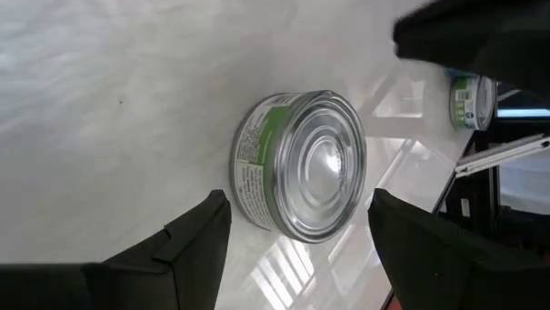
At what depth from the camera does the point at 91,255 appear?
113 millimetres

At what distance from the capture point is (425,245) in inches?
2.85

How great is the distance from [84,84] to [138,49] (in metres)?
0.025

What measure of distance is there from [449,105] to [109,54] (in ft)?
1.329

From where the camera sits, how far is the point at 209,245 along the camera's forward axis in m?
0.080

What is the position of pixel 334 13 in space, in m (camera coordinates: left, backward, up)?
(-0.041, -0.204, 0.099)

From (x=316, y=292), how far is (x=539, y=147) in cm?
43.0

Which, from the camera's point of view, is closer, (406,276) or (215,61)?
(406,276)

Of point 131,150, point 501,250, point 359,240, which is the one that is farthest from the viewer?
point 359,240

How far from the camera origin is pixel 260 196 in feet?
0.446

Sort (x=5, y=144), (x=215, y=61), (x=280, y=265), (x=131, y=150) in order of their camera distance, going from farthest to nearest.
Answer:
(x=280, y=265)
(x=215, y=61)
(x=131, y=150)
(x=5, y=144)

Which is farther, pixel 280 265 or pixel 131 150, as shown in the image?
pixel 280 265

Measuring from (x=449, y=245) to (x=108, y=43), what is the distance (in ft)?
0.421

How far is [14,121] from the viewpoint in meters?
0.094

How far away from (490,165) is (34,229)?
0.530 m

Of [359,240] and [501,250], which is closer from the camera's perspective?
[501,250]

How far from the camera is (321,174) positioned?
14.5 centimetres

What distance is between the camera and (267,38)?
0.542ft

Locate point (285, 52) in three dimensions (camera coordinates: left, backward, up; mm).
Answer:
(-6, -175, 61)

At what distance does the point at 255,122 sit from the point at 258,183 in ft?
0.105

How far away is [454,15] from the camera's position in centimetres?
12.8

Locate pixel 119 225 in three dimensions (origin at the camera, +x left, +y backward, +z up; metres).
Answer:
(0.064, -0.119, -0.029)

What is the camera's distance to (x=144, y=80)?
12.1cm
